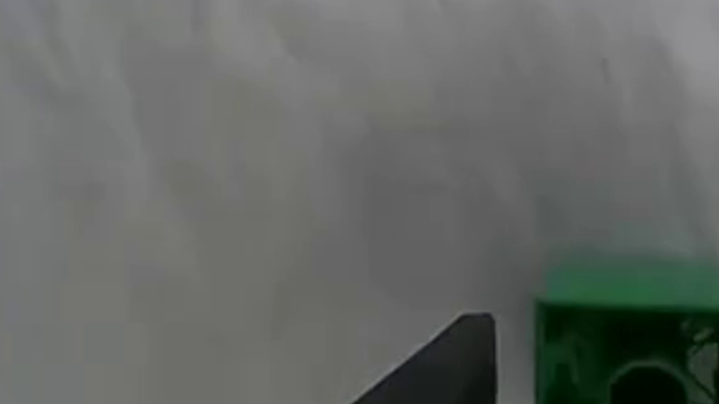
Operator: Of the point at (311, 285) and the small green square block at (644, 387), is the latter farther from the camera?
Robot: No
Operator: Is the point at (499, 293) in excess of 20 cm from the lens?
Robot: No
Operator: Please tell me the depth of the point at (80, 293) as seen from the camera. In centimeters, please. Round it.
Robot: Around 16 cm.
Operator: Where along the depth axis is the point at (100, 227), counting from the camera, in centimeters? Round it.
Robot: Approximately 16 cm.
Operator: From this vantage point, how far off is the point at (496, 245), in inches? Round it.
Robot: Depth: 5 in.
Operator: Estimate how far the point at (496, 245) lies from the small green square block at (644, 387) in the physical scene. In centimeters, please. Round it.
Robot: Looks like 4 cm.
